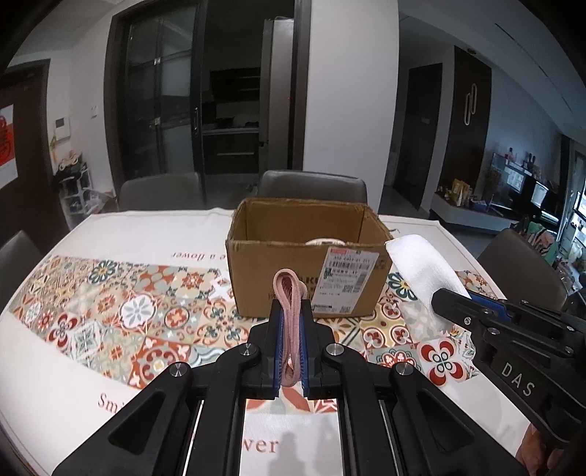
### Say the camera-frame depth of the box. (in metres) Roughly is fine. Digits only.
0.3

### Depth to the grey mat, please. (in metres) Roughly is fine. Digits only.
grey mat not found

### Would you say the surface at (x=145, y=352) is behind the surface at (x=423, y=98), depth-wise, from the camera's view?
no

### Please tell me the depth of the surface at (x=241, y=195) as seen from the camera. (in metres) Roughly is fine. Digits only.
2.7

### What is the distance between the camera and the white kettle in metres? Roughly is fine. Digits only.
no white kettle visible

